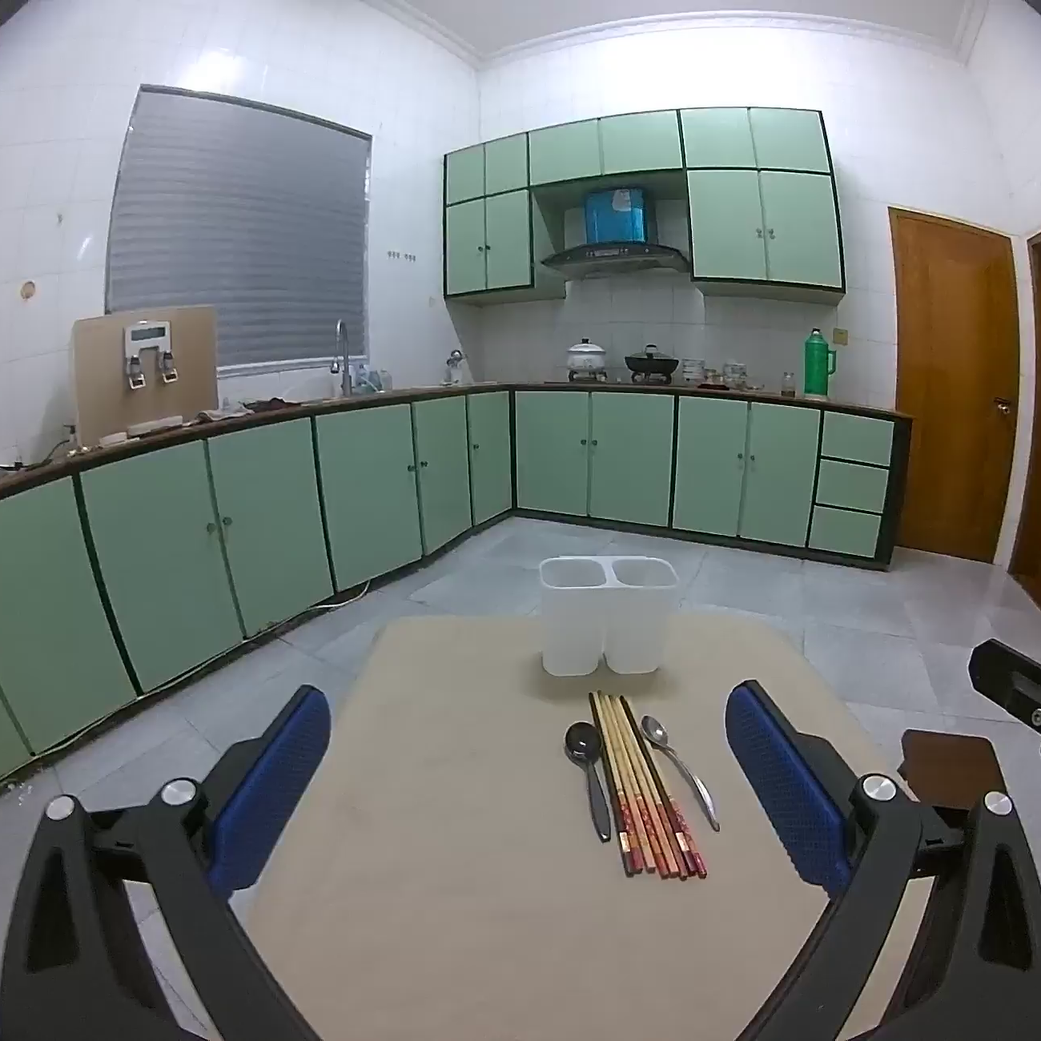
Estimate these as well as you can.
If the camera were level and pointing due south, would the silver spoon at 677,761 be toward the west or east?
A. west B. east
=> A.
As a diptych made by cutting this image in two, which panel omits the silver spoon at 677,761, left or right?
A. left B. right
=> A.
